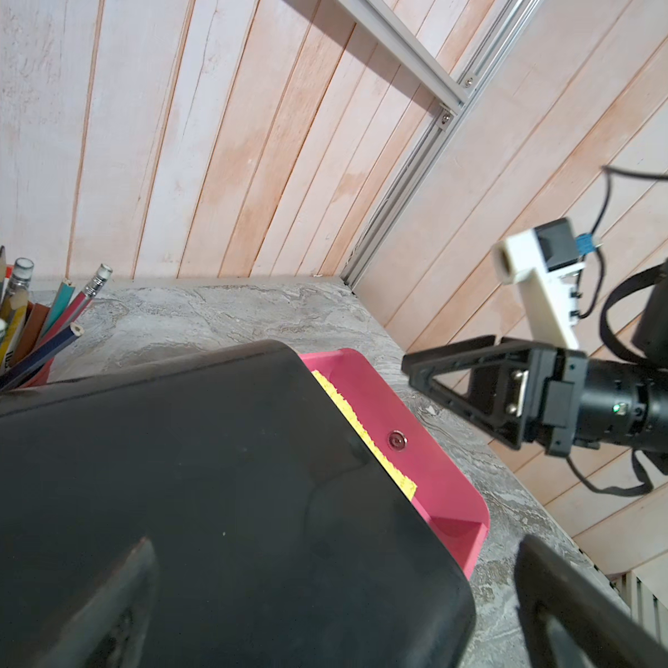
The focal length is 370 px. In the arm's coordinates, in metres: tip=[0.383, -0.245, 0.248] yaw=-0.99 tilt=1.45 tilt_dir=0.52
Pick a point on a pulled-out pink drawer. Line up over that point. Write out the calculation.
Pulled-out pink drawer: at (448, 502)
Spot straight below the gripper: (260, 629)
Error right in the image: about 0.165 m
Error up in the image: about 0.130 m
Image right, in the arm's axes = (cos(yaw), sin(yaw)) = (cos(-0.99), sin(-0.99)) = (0.549, -0.836)
Image up, in the arm's axes = (-sin(yaw), cos(yaw)) = (0.836, 0.549)
Move = error right * image right + error up * image up = 0.165 * (0.549, -0.836) + 0.130 * (0.836, 0.549) = (0.199, -0.067) m
New position = tip + move = (0.383, -0.245) + (0.199, -0.067) = (0.582, -0.312) m
Length of the move = sqrt(0.199^2 + (-0.067)^2) = 0.210 m
Lined up before moving (within 0.02 m)? 0.210 >= 0.02, so no
